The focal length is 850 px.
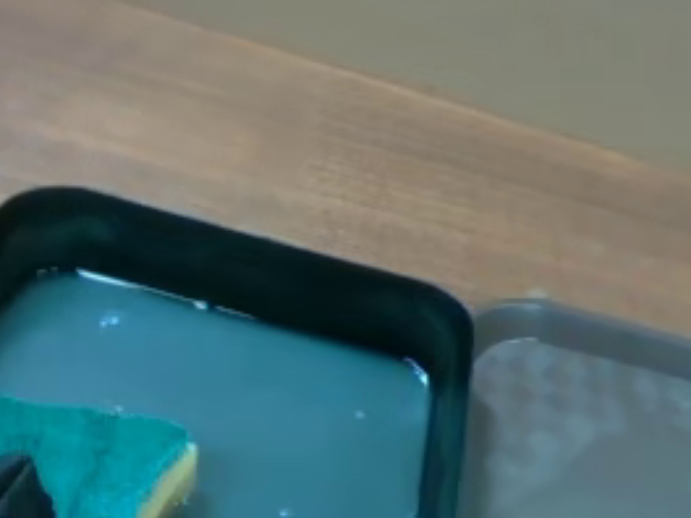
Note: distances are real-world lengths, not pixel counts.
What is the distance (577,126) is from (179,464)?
419mm

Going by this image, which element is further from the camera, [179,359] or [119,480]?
[179,359]

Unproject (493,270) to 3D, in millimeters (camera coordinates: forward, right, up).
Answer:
(436, 77, -6)

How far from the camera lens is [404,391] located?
34.6 centimetres

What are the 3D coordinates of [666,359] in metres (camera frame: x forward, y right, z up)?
(0.389, 0.152, -0.048)

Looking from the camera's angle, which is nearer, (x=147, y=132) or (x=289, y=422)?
(x=289, y=422)

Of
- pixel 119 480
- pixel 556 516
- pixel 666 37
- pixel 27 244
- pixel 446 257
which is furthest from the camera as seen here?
pixel 666 37

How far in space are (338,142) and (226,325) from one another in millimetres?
189

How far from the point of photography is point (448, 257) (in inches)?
17.19

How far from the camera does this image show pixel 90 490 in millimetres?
253

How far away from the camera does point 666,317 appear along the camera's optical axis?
0.430m

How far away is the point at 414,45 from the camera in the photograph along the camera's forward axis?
1.922 ft

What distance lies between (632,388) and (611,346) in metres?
0.023

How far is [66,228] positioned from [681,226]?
0.359 meters

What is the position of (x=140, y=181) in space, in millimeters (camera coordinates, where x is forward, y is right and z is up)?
(440, -100, 39)

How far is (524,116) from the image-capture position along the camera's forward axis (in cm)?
59.8

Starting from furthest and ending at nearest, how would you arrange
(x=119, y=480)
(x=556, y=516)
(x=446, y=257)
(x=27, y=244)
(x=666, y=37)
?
(x=666, y=37) > (x=446, y=257) > (x=27, y=244) > (x=556, y=516) > (x=119, y=480)

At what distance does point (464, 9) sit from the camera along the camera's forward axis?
56.3 cm

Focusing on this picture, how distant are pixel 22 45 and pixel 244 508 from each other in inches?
13.99

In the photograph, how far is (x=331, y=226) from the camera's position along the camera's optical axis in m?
0.438

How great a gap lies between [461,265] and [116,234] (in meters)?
0.167

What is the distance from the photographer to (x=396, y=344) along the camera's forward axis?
14.12 inches

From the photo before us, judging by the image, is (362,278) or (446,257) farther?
(446,257)
